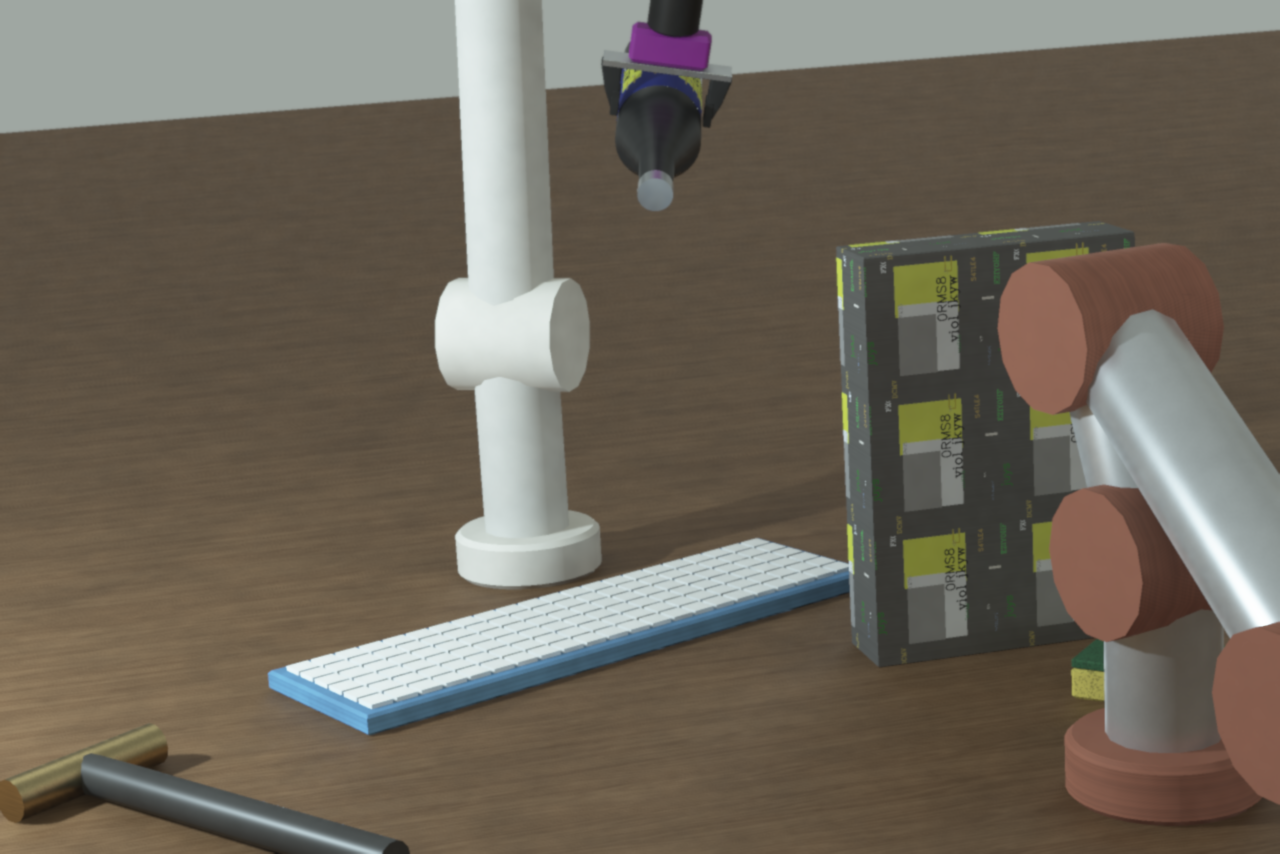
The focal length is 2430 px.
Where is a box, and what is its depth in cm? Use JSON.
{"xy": [950, 448], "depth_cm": 159.8}
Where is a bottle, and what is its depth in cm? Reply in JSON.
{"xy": [658, 130], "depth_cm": 209.5}
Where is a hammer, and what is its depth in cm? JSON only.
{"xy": [178, 799], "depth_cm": 140.5}
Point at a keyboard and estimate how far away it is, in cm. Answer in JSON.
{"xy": [558, 635], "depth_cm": 167.3}
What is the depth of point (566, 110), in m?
5.460
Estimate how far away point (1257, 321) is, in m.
2.678
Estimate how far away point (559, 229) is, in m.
3.669
